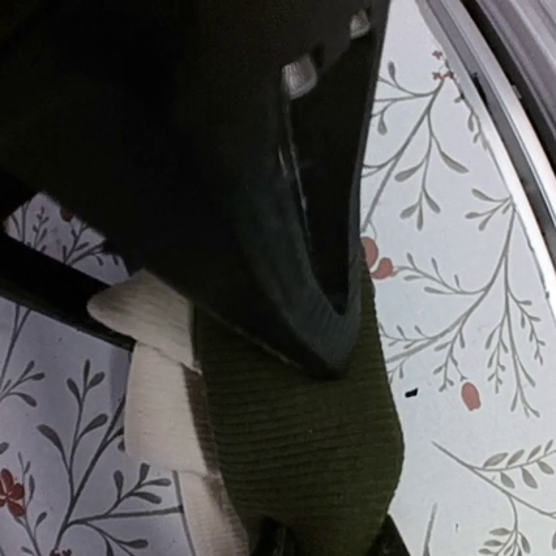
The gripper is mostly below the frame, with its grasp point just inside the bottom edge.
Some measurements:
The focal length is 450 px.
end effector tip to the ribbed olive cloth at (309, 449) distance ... 2.7 cm
